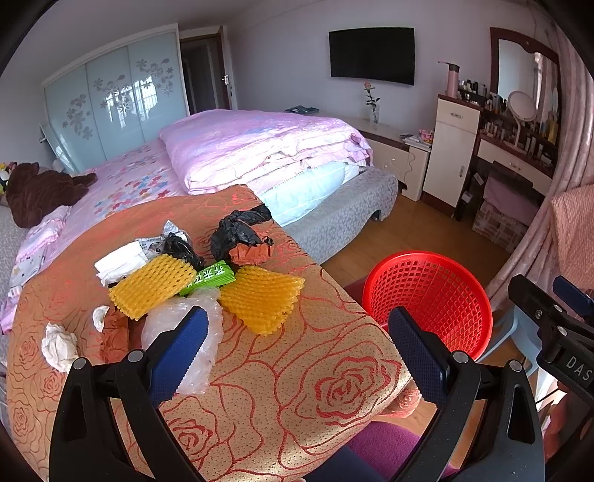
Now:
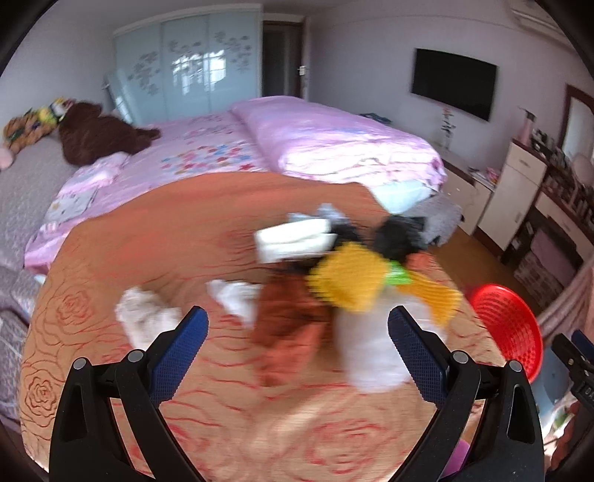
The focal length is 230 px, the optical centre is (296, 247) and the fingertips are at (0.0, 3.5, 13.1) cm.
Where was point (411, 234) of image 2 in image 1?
[232, 230]
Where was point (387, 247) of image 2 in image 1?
[220, 248]
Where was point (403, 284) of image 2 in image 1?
[225, 283]
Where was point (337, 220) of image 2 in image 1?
[167, 235]
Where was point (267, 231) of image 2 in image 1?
[98, 262]
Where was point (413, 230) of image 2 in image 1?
[237, 225]
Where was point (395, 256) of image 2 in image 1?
[224, 256]
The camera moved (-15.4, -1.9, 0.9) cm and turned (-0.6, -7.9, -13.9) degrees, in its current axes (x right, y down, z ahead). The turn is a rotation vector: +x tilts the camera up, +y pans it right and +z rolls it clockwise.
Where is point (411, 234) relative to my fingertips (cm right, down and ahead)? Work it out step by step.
In image 1: (232, 230)
Lens distortion: too large to triangulate
Depth: about 22.6 cm
Right of the camera: about 12.4 cm
Down from the camera: about -1.3 cm
From the fingertips = (right, down, depth) - fingertips = (12.4, -1.3, 22.6) - (0.0, 3.5, 13.1) = (12.4, -4.8, 9.5) cm
Between the fingers? no
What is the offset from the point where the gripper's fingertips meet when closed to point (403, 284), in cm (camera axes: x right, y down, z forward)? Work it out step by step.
In image 1: (225, 283)
Lens distortion: too large to triangulate
Depth: about 22.0 cm
Right of the camera: about 11.2 cm
Down from the camera: about 3.9 cm
From the fingertips = (right, down, depth) - fingertips = (11.2, 3.9, 22.0) - (0.0, 3.5, 13.1) = (11.2, 0.4, 8.9) cm
Between the fingers? no
